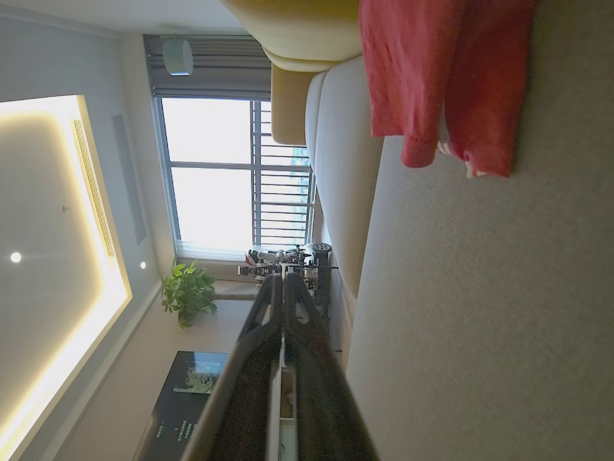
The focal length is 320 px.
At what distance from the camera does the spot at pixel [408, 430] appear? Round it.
about 28cm
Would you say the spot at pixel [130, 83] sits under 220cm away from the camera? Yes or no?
no
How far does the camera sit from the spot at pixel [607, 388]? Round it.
about 12cm
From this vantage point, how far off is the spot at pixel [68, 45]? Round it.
about 251cm
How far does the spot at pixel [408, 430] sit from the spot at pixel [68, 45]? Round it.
about 350cm
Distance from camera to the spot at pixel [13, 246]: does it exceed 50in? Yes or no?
yes
